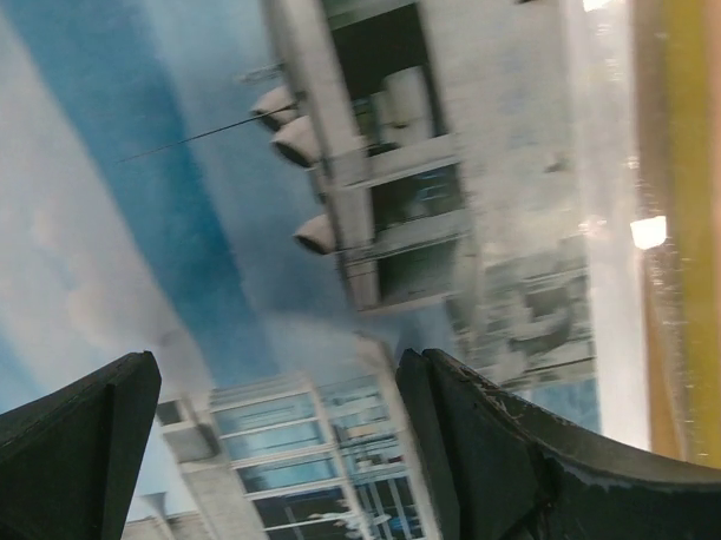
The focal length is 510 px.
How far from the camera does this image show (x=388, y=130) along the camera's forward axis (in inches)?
5.14

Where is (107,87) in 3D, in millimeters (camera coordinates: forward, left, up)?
(123, 64, 46)

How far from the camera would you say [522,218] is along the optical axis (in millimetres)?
141

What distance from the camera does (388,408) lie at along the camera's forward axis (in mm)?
166

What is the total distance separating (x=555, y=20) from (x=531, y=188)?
0.130 ft

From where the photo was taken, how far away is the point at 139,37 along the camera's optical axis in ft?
0.390

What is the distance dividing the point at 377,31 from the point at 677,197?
90 millimetres

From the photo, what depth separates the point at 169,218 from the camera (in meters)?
0.137

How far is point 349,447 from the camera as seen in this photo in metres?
0.171

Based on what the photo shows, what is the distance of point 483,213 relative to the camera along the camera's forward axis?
14.0cm

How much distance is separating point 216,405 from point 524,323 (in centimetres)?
10.0

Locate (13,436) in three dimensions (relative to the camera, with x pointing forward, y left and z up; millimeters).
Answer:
(77, 57, -27)

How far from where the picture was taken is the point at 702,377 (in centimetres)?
16.5

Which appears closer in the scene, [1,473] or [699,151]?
[1,473]

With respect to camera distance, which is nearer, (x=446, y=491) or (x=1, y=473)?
(x=1, y=473)

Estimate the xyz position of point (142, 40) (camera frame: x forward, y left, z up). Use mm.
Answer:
(119, 53, 56)

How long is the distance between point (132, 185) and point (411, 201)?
0.076m

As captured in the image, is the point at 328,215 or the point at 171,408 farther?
the point at 171,408

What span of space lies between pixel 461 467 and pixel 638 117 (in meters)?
0.096

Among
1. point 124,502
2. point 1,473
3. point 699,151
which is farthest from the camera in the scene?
point 699,151

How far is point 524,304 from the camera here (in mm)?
152

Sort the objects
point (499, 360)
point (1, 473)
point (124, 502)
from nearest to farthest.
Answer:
point (1, 473) < point (124, 502) < point (499, 360)

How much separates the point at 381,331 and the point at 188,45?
9.4 cm
